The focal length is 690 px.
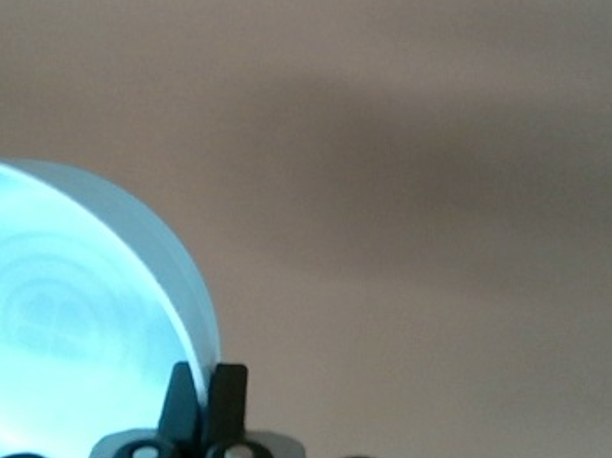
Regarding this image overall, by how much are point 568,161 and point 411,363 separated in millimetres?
173

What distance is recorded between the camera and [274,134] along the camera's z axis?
0.414 metres

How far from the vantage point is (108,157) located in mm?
429

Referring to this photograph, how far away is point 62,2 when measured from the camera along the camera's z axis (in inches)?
15.09

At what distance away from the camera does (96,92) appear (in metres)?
0.409

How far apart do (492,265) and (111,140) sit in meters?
0.254

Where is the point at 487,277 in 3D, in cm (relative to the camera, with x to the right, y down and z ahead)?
(11.5, 3.0, 44.9)

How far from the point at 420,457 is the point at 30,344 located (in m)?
0.389

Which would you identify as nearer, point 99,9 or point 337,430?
point 99,9

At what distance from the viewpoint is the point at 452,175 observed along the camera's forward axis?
0.418m

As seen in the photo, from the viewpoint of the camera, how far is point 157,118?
1.358 ft

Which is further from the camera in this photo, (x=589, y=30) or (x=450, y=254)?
(x=450, y=254)

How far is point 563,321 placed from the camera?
45.9cm

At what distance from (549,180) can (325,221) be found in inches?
5.38

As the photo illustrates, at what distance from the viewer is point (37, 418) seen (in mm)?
201

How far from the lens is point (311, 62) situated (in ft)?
1.282

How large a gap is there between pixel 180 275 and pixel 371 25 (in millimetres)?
263

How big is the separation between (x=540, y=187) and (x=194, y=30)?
0.226 meters

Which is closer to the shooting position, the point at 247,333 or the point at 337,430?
the point at 247,333

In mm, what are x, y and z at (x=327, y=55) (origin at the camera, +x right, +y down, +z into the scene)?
(12, -100, 388)

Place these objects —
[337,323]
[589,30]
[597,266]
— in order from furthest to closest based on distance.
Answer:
[337,323] → [597,266] → [589,30]

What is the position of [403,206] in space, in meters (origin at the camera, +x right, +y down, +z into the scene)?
(0.059, -0.014, 0.430)

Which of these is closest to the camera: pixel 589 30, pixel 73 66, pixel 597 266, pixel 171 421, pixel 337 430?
pixel 171 421
